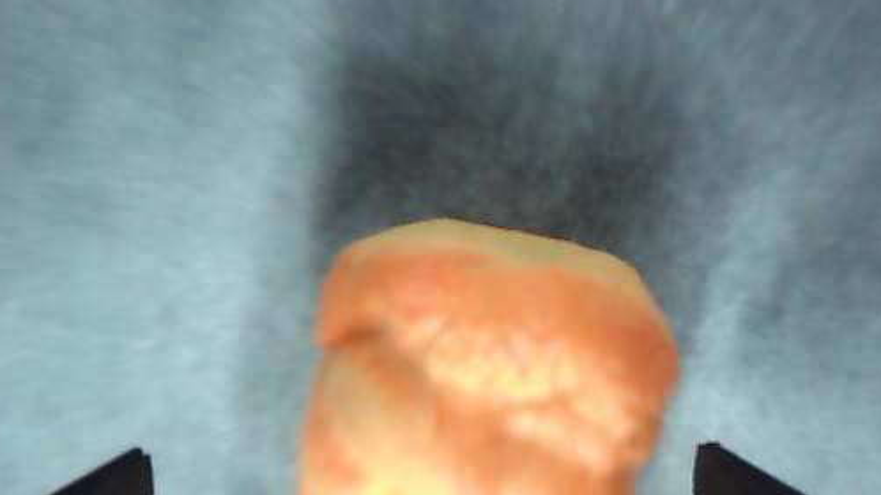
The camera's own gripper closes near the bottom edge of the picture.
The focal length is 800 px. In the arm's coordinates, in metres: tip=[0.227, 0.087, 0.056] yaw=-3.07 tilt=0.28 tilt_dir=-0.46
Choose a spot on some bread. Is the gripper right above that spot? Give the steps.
Bread: pixel (471, 460)
Where the gripper would land: (429, 471)
Error right in the picture ~ 0.010 m
Error up in the picture ~ 0.010 m
Picture right, in the arm's axes = (cos(yaw), sin(yaw)) = (cos(-3.07), sin(-3.07)) = (-0.997, -0.072)
Picture up, in the arm's axes = (-sin(yaw), cos(yaw)) = (0.072, -0.997)
Move = error right * picture right + error up * picture up = 0.010 * (-0.997, -0.072) + 0.010 * (0.072, -0.997) = (-0.009, -0.011) m
Target = tip + move = (0.227, 0.087) + (-0.009, -0.011) = (0.218, 0.076) m
Distance to move = sqrt((-0.009)**2 + (-0.011)**2) = 0.014 m
Lined up (within 0.02 m)? 0.014 < 0.02, so yes
